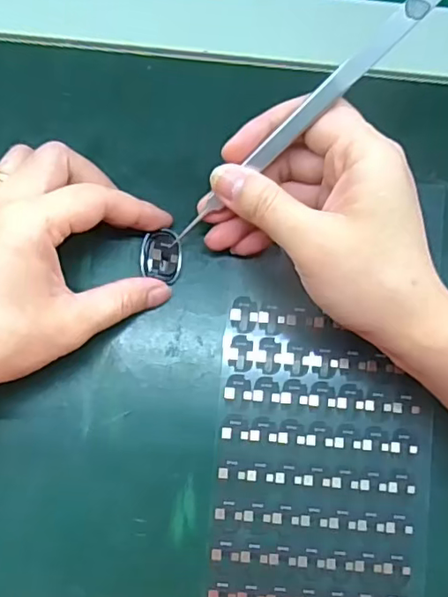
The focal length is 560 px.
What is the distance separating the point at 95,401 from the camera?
284 millimetres

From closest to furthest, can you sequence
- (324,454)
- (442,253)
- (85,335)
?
(85,335) → (324,454) → (442,253)

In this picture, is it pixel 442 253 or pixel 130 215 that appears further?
pixel 442 253

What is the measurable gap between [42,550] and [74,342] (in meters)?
0.114

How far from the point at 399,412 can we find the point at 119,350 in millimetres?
151

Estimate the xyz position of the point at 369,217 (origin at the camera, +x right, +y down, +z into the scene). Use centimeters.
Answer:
(5.8, -3.2, 23.9)

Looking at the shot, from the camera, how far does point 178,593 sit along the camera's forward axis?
0.268 m

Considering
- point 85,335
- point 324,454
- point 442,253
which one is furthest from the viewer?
point 442,253

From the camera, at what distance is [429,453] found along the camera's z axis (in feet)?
0.964

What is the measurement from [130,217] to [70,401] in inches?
3.87

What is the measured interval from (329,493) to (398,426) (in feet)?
0.167

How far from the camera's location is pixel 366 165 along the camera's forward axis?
24.3cm

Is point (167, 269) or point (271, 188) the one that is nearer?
point (271, 188)

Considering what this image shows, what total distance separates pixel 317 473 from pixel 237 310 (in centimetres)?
9.5

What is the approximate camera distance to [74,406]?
282 millimetres

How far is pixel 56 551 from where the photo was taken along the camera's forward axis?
0.890 ft

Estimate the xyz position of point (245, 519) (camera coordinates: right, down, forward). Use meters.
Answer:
(0.011, 0.114, 0.279)

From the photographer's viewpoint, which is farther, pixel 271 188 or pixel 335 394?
pixel 335 394

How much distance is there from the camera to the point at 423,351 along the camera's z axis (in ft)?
0.817

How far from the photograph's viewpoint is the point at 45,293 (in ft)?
0.791

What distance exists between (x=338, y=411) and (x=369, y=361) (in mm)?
31

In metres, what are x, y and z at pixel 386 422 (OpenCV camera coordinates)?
(0.086, 0.066, 0.297)

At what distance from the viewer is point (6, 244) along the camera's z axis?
23.2cm
